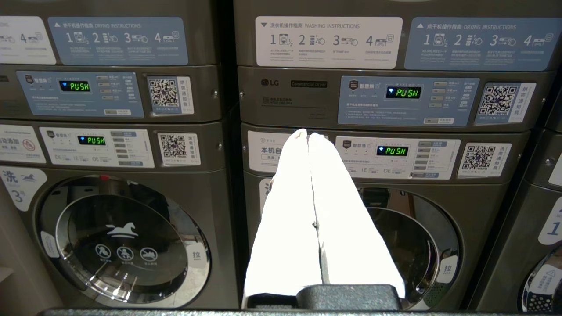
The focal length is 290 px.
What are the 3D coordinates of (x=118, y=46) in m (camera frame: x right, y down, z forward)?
(-0.349, -0.245, 0.611)

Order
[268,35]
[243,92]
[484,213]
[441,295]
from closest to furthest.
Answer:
[268,35] < [243,92] < [484,213] < [441,295]

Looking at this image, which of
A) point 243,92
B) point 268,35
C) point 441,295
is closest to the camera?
point 268,35

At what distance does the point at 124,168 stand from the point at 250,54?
44.0 cm

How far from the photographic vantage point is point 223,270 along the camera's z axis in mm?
915

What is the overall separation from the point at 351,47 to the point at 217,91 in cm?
31.3

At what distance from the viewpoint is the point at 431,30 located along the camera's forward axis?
1.794 ft

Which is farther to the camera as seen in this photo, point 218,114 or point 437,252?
point 437,252

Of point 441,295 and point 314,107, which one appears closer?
point 314,107

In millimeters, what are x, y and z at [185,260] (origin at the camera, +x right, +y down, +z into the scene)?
(-299, 312, 893)

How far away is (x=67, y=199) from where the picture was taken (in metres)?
0.820

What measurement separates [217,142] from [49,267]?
772 millimetres

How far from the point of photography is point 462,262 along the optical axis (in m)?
0.812

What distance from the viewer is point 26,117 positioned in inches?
27.65

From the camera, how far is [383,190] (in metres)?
0.718

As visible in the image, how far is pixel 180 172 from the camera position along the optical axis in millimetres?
747

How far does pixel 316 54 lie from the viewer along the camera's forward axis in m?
0.584

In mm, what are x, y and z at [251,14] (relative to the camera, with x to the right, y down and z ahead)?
(-61, -291, 571)

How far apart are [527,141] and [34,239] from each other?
1.415 m

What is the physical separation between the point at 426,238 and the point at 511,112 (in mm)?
370

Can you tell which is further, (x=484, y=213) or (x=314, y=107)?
(x=484, y=213)

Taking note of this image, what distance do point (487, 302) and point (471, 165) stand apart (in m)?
0.493

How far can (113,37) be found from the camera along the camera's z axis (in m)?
0.604
